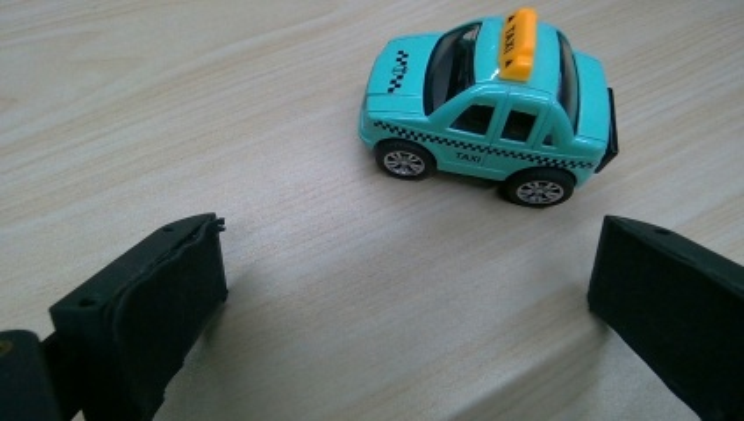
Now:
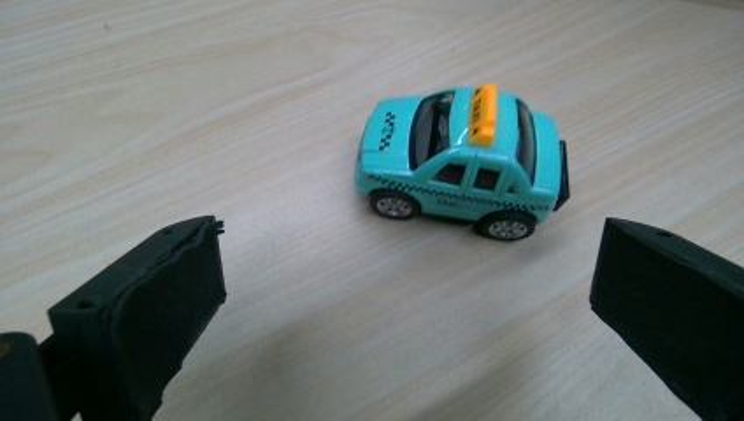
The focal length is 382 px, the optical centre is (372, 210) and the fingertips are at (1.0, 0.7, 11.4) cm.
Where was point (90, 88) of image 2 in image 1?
[63, 29]
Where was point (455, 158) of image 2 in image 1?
[481, 98]
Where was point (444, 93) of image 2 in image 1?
[469, 26]
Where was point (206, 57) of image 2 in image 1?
out of view
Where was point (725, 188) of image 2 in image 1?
out of view
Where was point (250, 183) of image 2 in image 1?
[238, 135]
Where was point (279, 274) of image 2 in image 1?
[268, 239]
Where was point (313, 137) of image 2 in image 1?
[312, 86]
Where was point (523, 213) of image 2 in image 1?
[561, 170]
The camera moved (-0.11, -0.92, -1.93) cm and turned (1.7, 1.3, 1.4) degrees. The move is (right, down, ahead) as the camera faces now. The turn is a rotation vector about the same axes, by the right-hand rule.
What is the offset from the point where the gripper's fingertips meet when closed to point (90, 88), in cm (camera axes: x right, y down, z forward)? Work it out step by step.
In image 1: (63, 29)
Lens distortion: small
With the camera's turn undone = (63, 29) rotated by (-1.7, -1.3, -1.4) degrees = (48, 47)
Parallax in x = 48 - 90 = -42 px
Pixels from centre = 48 - 372 = -324 px
Depth = (focal length · move right - pixels from centre · move ahead) / parallax = (382 · (-0.11) - (-324) · (-1.93)) / (-42) = (-42.02 - 625.32) / (-42) = -667.34 / (-42) = 15.9 cm
Right of the camera ≈ -11.9 cm
Down from the camera ≈ -5.2 cm
From the fingertips = (right, down, depth) - fingertips = (-11.9, -5.2, 15.9) - (1.0, 0.7, 11.4) = (-12.9, -5.9, 4.5) cm
Would closing now pinch that exact spot? no
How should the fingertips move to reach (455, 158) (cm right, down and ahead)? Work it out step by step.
In image 1: (481, 98)
Lens distortion: small
With the camera's turn undone = (481, 98) rotated by (-1.7, -1.3, -1.4) degrees = (468, 108)
Parallax in y = 108 - 158 = -50 px
Pixels from centre = 108 - 210 = -102 px
Depth = (focal length · move down - pixels from centre · move ahead) / parallax = (382 · (-0.92) - (-102) · (-1.93)) / (-50) = (-351.44 - 196.86) / (-50) = -548.3 / (-50) = 11.0 cm
Right of the camera = (x - centre x) · depth / focal length = (455 - 372) · 11.0 / 382 = 2.4 cm
Down from the camera = (y - centre y) · depth / focal length = (158 - 210) · 11.0 / 382 = -1.5 cm
From the fingertips = (right, down, depth) - fingertips = (2.4, -1.5, 11.0) - (1.0, 0.7, 11.4) = (1.4, -2.2, -0.4) cm
Would closing now pinch that exact spot? no
